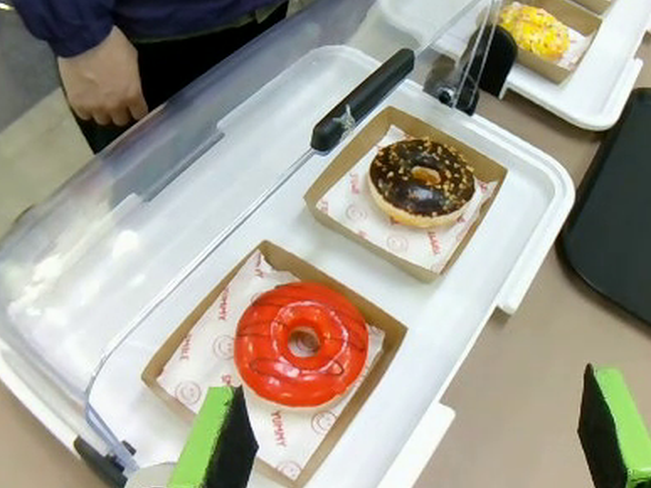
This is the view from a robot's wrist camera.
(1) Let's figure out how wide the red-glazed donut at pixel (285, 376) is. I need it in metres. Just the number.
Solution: 0.090
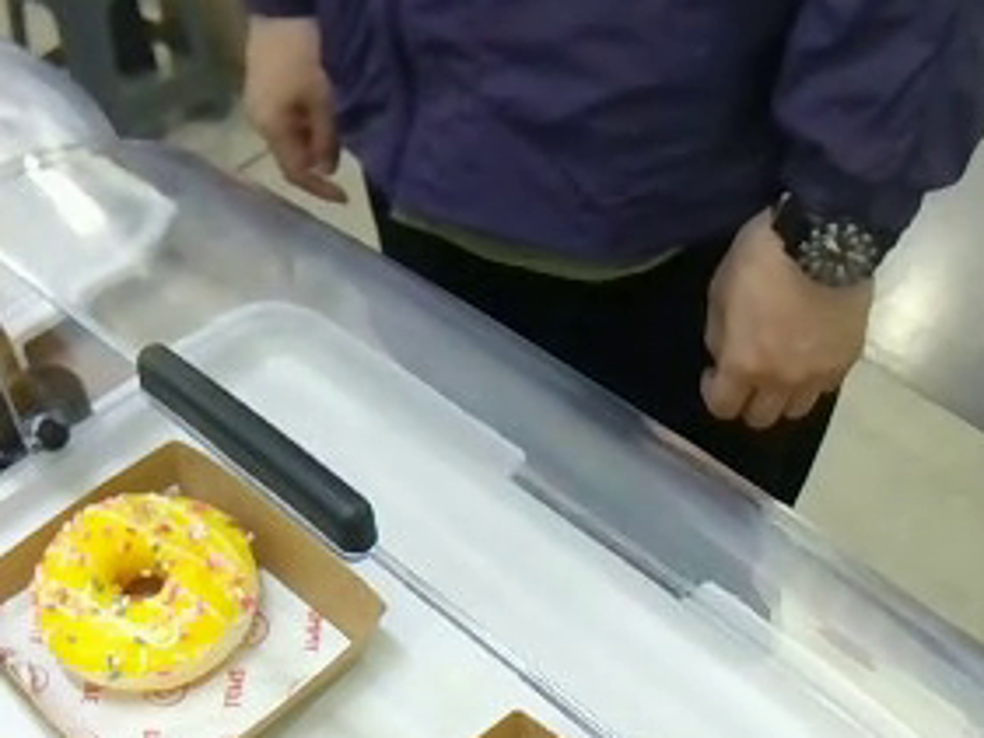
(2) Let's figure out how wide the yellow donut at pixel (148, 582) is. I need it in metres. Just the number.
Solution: 0.092
